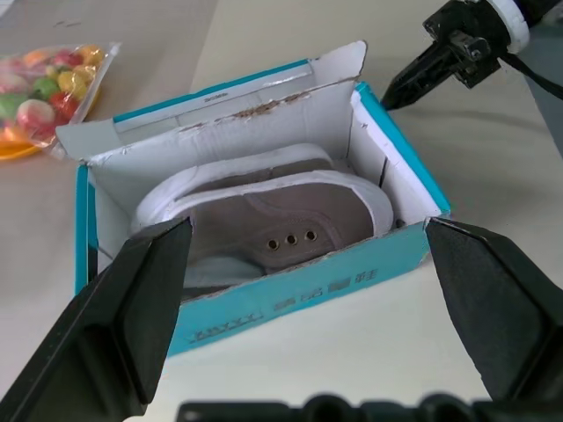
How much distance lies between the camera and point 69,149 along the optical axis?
23.7 cm

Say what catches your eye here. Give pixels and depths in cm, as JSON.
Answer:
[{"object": "shoebox", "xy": [308, 297], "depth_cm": 21.9}]

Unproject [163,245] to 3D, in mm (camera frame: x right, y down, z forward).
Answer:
(-27, 8, 80)

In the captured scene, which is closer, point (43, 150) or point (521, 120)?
point (521, 120)

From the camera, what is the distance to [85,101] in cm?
38.4

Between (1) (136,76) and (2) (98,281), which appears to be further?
(1) (136,76)

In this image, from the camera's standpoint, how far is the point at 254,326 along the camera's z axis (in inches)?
9.10

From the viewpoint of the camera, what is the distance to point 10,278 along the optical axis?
11.73 inches

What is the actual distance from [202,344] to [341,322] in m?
0.09

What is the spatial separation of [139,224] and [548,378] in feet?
0.76

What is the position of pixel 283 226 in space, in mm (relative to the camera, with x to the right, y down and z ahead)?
(2, 9, 220)

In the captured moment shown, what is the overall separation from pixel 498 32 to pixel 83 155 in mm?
302

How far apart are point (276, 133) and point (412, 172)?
104 mm

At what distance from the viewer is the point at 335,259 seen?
7.39 inches

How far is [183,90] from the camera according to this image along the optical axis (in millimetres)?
399

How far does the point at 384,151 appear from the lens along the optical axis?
23.0cm

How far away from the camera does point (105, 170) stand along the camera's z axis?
0.24 m

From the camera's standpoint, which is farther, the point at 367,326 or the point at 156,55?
the point at 156,55
